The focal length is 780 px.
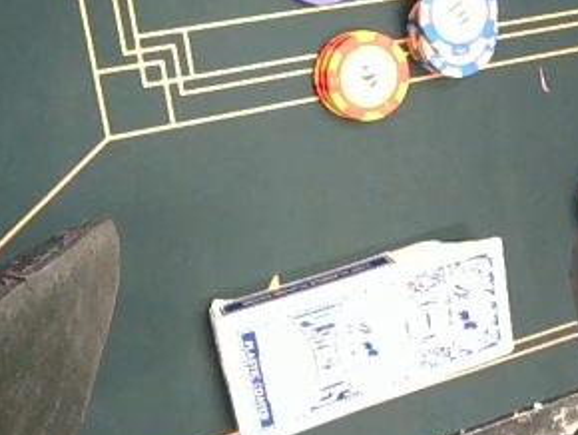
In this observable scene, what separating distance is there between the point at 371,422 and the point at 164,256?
141 millimetres

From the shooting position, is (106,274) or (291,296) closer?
(106,274)

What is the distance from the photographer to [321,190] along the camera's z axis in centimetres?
36.6

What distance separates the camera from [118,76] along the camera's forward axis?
32.7cm

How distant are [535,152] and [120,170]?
8.15 inches

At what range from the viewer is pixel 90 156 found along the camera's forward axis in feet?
1.090

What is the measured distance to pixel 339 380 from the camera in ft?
1.218

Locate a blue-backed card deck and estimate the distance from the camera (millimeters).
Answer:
(367,332), 369 millimeters

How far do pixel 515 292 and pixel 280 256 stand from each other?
0.134 meters

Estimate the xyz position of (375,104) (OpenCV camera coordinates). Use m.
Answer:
(0.040, -0.051, 0.351)

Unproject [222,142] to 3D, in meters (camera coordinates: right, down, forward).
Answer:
(-0.029, -0.033, 0.347)

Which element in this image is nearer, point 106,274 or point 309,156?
point 106,274

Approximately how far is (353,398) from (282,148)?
4.84 inches

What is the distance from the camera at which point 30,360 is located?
0.383ft

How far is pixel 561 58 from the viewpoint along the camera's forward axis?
0.386 meters

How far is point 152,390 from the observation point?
0.366 metres

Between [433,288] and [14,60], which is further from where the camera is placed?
[433,288]

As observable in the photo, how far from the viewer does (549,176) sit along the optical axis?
1.315 feet
